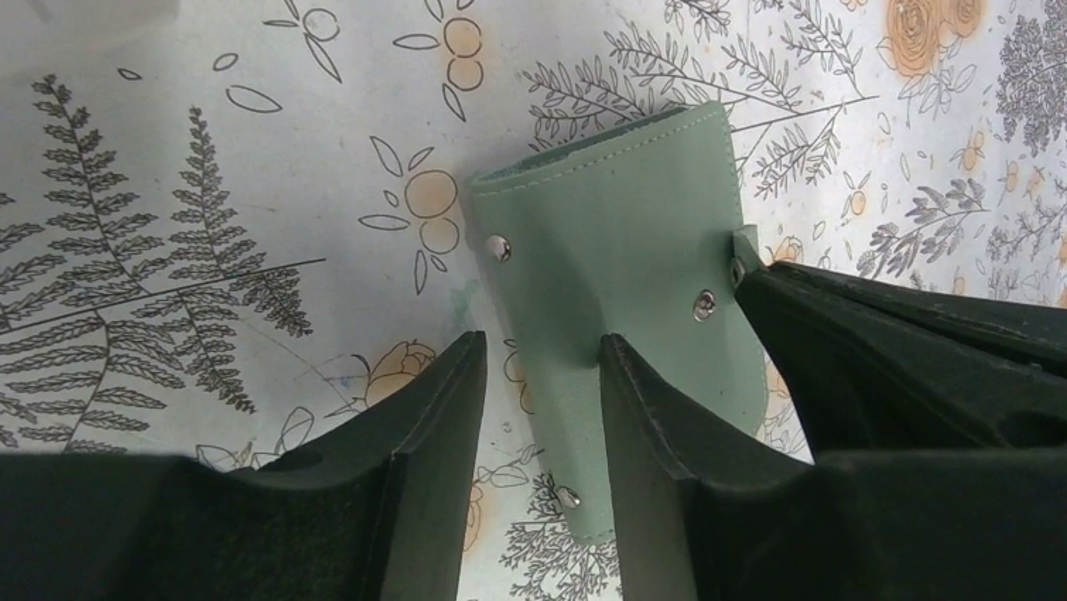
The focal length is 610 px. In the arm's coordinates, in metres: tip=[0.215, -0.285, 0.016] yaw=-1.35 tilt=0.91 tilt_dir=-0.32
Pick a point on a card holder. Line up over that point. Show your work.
Card holder: pixel (615, 255)
Where the gripper would land: (543, 344)
Gap right in the image ≈ 0.017 m
Gap up in the image ≈ 0.022 m
Image right, in the arm's axes = (cos(yaw), sin(yaw)) = (cos(-1.35), sin(-1.35)) = (0.219, -0.976)
Image up, in the arm's axes = (-sin(yaw), cos(yaw)) = (0.976, 0.219)
Move = gap right * image right + gap up * image up = 0.017 * (0.219, -0.976) + 0.022 * (0.976, 0.219) = (0.025, -0.012) m
New position = tip + move = (0.215, -0.285) + (0.025, -0.012) = (0.240, -0.297) m
Distance to move = sqrt(0.025^2 + (-0.012)^2) = 0.028 m
Lined up before the move (within 0.02 m)? 0.028 >= 0.02, so no
